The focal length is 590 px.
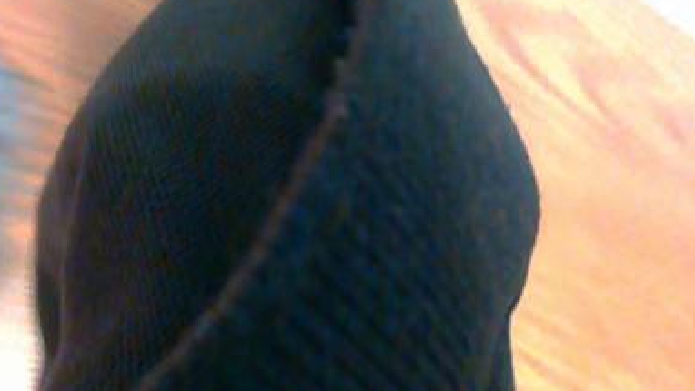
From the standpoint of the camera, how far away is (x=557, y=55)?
454 mm

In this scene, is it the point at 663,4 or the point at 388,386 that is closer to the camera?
the point at 388,386

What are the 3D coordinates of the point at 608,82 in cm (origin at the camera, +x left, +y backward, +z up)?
(-21.2, -47.8, 9.2)

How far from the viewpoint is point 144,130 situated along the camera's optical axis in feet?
0.255

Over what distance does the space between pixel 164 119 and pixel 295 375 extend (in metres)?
0.040

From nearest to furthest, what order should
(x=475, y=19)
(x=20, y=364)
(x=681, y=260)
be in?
1. (x=20, y=364)
2. (x=475, y=19)
3. (x=681, y=260)

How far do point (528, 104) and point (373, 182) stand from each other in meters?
0.399

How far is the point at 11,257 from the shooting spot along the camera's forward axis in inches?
10.86

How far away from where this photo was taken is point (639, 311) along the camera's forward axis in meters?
0.465

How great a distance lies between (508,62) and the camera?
0.431 metres

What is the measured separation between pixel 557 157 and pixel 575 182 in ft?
0.084

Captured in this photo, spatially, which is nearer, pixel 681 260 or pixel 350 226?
pixel 350 226

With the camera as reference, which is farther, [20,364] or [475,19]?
[475,19]

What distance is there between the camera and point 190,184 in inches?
2.87

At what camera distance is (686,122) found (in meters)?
0.517

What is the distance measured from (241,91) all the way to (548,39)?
0.425 meters

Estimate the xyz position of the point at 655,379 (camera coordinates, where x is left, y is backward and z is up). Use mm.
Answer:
(-243, -464, -145)

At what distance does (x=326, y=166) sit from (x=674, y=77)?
0.549m

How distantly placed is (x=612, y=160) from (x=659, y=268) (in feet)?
0.322

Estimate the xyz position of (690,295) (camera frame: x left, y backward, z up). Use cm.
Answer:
(-28.8, -49.4, -8.4)

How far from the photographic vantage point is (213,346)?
0.178ft

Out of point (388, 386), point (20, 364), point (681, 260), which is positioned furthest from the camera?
point (681, 260)

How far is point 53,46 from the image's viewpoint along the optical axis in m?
0.295
